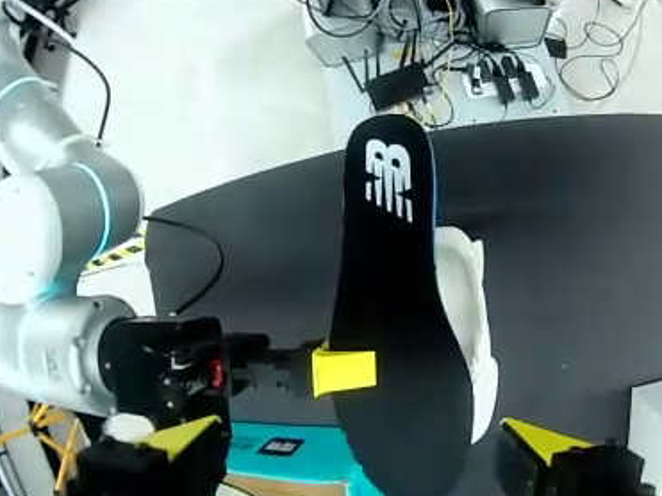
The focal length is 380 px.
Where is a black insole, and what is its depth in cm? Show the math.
Location: (405, 425)
Endpoints: (333, 321), (442, 302)
Span in the image = √((442 - 333)² + (321 - 302)²) = 111 px
Real span ≈ 6.6 cm
Distance from the camera = focal length × real span / span in the image = 380 × 6.6 / 111 = 22.6 cm
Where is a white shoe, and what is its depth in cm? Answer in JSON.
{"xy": [457, 256], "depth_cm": 40.2}
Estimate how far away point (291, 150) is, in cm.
136.0
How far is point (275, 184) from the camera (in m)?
0.556
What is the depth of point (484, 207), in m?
0.481
